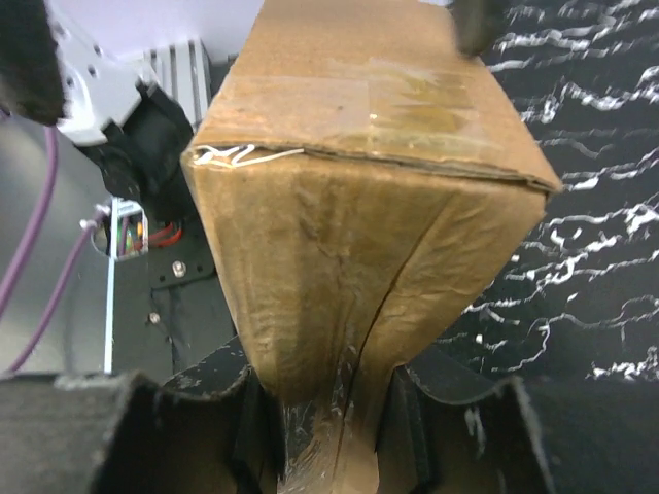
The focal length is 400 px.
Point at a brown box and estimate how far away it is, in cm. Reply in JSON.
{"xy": [355, 242], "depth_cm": 6.0}
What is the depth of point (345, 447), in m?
0.101
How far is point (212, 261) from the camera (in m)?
0.416
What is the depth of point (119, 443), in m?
0.033
